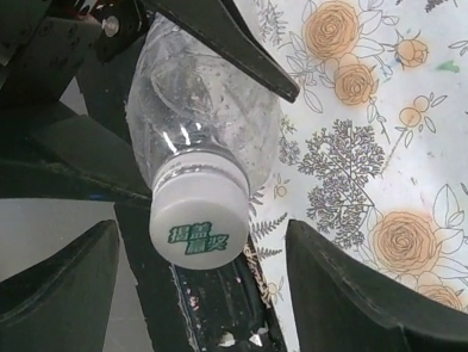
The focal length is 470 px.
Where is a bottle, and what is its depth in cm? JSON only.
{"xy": [204, 123], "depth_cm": 15.8}
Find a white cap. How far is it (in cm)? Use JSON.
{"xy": [199, 211], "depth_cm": 13.3}
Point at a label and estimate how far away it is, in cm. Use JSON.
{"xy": [199, 236], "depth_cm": 13.8}
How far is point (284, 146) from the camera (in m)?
0.340
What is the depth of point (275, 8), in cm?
34.2
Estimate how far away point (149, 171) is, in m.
0.173
